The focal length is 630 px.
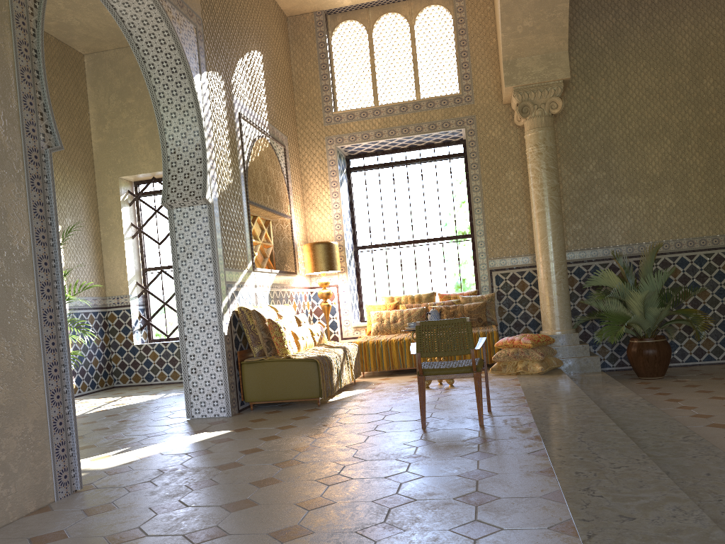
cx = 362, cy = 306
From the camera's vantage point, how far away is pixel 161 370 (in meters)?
14.7

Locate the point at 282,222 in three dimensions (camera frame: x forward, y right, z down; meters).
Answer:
(12.72, -1.62, -1.72)

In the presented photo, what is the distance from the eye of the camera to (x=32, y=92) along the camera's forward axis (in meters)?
5.57

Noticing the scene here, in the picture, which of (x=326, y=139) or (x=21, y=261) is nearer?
(x=21, y=261)

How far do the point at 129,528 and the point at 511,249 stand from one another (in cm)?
1026

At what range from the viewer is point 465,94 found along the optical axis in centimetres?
1325

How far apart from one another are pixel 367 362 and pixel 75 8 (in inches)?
367

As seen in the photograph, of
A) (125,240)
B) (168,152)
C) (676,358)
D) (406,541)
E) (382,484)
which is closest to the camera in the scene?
(406,541)

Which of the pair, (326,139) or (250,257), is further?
(326,139)

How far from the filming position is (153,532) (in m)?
4.37

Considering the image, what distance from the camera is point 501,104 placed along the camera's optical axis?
1311 cm

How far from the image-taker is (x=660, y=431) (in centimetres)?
673

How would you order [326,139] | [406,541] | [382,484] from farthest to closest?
[326,139], [382,484], [406,541]

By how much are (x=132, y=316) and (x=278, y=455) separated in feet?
32.1

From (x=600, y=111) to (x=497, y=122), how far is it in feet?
6.71

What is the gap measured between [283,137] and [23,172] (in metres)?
7.97

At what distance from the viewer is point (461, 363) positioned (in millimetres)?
7424

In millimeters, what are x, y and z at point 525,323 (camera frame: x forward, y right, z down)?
(13120, 3416, 341)

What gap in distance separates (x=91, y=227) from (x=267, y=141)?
18.0ft

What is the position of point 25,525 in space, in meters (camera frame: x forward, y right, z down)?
(4.80, -2.58, 1.67)

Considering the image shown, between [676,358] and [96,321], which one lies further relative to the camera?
[96,321]

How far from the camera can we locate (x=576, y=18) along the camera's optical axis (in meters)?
12.8

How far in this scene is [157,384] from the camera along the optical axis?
14758mm
